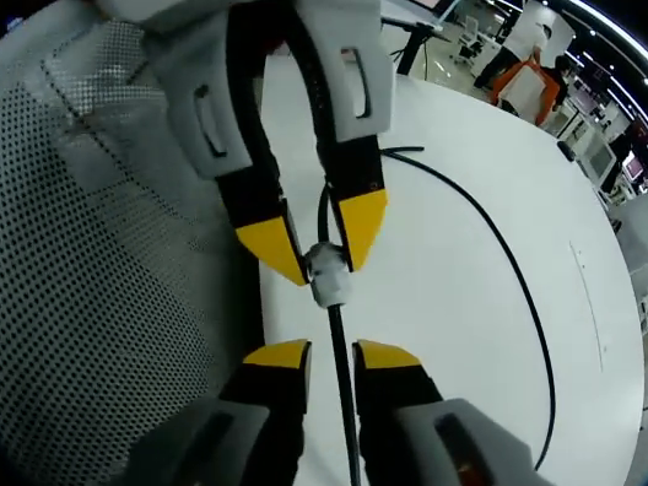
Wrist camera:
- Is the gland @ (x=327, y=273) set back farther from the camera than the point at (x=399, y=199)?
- no
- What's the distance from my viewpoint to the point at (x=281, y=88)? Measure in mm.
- 347mm
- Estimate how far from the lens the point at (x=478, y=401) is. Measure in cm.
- 19.0cm
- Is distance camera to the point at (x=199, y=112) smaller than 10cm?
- yes
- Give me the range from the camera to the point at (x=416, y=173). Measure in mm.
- 314mm
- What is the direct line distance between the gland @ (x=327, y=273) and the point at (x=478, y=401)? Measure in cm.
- 22.0cm
